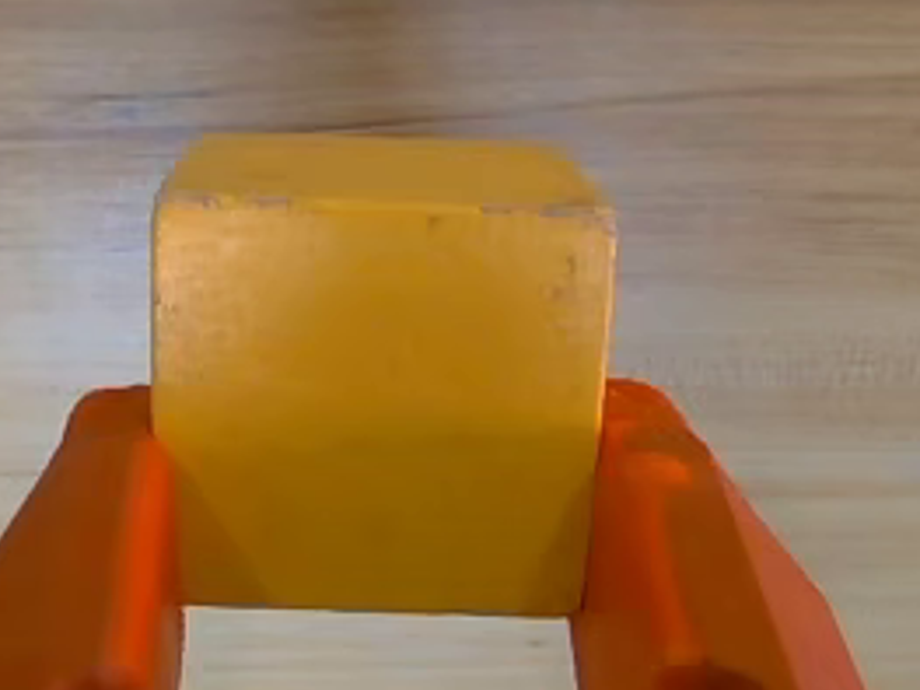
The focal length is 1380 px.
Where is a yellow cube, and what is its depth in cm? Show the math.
Location: (379, 309)
Endpoints: (154, 366), (601, 381)
Size in the image = √((601 - 154)² + (381 - 366)²) = 447 px
True size ≈ 4.1 cm
Depth = focal length × true size / size in the image = 1380 × 4.1 / 447 = 12.7 cm
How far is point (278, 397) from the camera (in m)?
0.128
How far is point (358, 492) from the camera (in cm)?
13.0
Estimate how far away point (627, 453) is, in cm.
12.6
